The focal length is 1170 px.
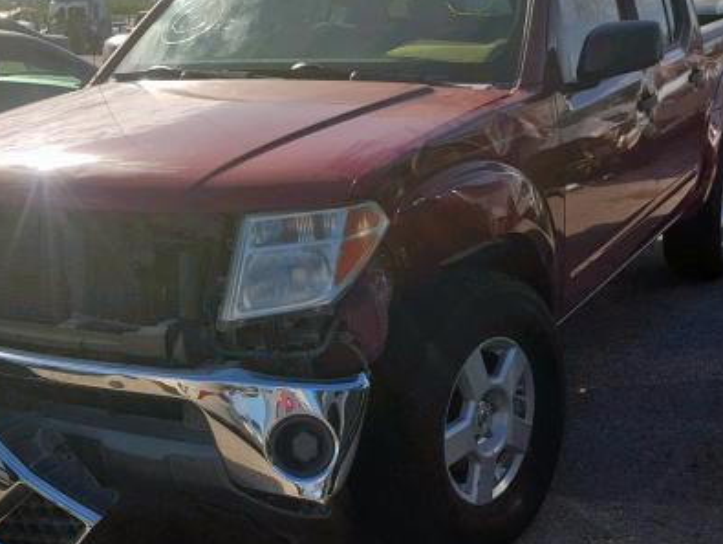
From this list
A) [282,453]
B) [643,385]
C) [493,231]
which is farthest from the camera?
[643,385]

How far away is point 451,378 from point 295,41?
1575 millimetres

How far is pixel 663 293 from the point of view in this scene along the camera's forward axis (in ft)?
19.6

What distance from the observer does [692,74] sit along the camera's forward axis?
516 cm

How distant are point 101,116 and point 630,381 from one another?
8.08ft

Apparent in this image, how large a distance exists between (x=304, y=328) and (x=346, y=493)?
0.49 m

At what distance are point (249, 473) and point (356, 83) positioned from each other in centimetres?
151

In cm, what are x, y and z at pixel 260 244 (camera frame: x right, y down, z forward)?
(-22, -6, 250)

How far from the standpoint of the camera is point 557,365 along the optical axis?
3.34 meters

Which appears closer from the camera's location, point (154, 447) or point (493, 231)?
point (154, 447)

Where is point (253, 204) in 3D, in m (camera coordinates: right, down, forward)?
(-0.23, -0.15, 2.50)

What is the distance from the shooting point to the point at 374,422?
2.71 metres

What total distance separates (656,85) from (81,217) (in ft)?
8.86

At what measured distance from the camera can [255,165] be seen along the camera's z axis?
2.63 meters

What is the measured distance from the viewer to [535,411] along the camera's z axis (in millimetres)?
3328

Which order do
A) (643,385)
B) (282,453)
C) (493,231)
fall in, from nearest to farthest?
(282,453) → (493,231) → (643,385)

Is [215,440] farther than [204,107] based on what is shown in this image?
No

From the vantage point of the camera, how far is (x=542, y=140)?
348 centimetres

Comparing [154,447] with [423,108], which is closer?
[154,447]

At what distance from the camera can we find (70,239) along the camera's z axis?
2670 millimetres

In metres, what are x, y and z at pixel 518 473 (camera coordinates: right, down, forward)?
(0.44, 0.56, 3.26)

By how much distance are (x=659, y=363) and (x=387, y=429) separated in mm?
2511

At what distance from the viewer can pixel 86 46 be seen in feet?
26.9
